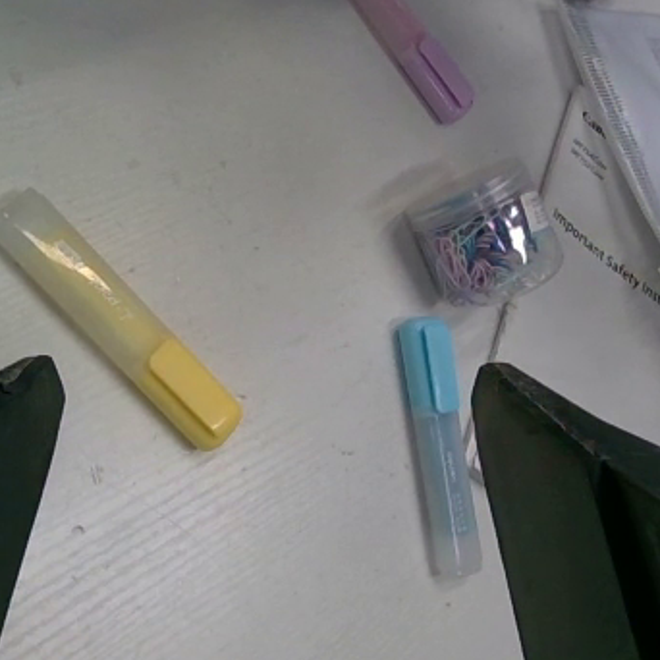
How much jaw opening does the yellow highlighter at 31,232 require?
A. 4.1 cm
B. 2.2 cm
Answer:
B. 2.2 cm
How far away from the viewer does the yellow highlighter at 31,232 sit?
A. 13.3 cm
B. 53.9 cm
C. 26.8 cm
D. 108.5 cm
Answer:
C. 26.8 cm
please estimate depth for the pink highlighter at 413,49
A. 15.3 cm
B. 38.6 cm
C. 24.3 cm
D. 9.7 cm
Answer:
B. 38.6 cm
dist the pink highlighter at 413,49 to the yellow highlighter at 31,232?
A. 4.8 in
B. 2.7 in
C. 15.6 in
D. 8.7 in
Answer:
D. 8.7 in
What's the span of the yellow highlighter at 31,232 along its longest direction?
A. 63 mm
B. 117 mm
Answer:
B. 117 mm
